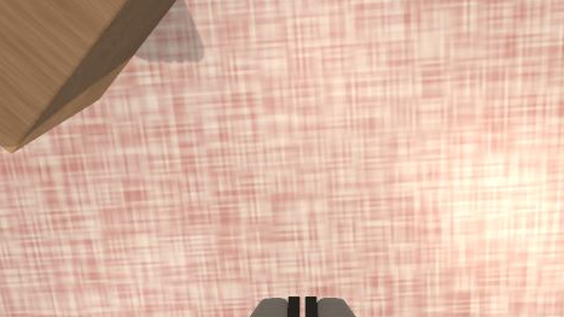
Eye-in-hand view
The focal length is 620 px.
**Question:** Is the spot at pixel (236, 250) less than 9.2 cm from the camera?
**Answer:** Nope.

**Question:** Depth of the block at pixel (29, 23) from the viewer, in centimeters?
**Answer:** 12.9 cm.

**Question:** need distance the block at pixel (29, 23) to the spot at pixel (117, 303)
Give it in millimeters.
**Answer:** 118 mm.

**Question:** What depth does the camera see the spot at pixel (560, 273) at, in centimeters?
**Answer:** 20.6 cm.

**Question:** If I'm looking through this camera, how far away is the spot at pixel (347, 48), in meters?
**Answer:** 0.187 m.

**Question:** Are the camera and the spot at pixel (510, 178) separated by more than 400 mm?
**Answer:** Nope.

